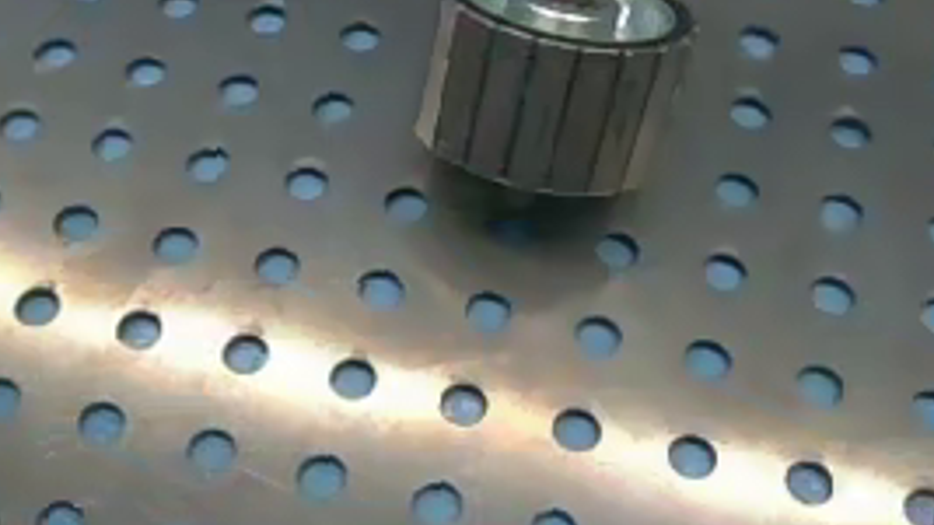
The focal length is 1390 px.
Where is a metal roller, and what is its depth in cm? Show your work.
Location: (557, 54)
Edge pixels: (435, 57), (674, 95)
Size in the image = √((674 - 435)² + (95 - 57)²) = 242 px
True size ≈ 3.6 cm
Distance from the camera = focal length · true size / size in the image = 1390 · 3.6 / 242 = 20.7 cm
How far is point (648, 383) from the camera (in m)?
0.214
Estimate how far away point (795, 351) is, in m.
0.218
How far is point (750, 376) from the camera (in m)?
0.215
